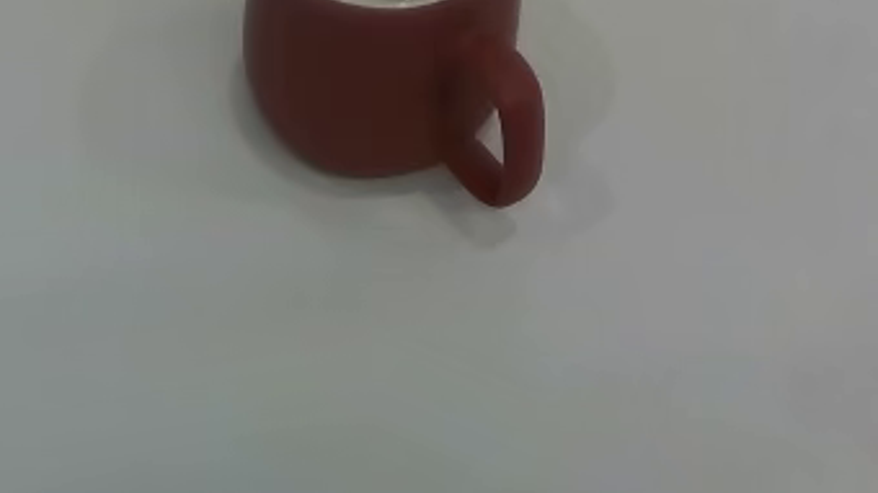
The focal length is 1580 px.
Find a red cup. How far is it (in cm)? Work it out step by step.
Position in the image: (380, 55)
Endpoints: (246, 18), (517, 18)
Size in the image = 517 - 246 = 271 px
Real size: about 8.8 cm
Distance = focal length * real size / size in the image = 1580 * 8.8 / 271 = 51.3 cm
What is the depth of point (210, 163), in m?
0.55
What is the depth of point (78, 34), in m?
0.57
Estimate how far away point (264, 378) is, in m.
0.51
